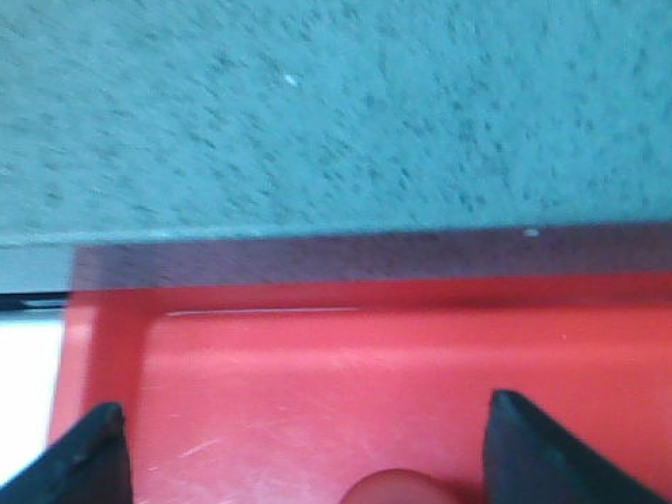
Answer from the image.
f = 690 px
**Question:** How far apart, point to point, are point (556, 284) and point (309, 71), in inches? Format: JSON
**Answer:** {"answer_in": 4.5}

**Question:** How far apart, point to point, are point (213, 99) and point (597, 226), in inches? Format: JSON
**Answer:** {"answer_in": 4.7}

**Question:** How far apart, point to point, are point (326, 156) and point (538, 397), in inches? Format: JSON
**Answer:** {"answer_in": 5.0}

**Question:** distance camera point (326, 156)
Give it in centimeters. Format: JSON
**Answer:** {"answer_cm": 20.8}

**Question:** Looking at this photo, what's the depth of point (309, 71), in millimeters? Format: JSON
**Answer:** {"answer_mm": 220}

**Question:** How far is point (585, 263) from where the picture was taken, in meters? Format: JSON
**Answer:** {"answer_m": 0.218}

